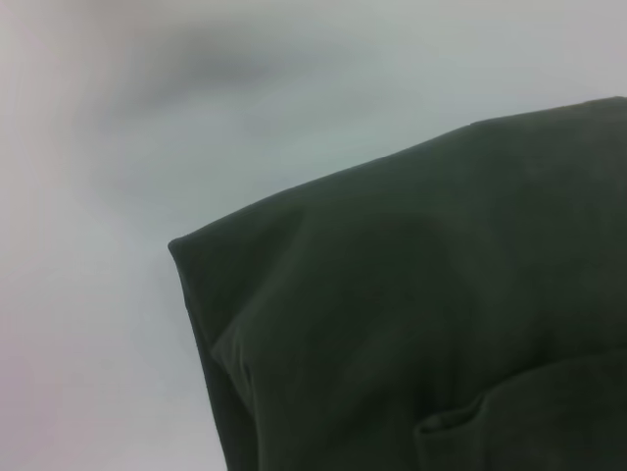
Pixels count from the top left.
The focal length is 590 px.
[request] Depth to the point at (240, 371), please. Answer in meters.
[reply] 0.216 meters
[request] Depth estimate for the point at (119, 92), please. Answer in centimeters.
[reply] 31.4 centimeters
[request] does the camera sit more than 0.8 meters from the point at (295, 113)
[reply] No
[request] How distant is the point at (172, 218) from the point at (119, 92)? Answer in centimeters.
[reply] 7.9 centimeters
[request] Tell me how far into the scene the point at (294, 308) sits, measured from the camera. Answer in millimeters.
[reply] 212 millimeters
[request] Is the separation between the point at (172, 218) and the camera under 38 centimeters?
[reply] Yes
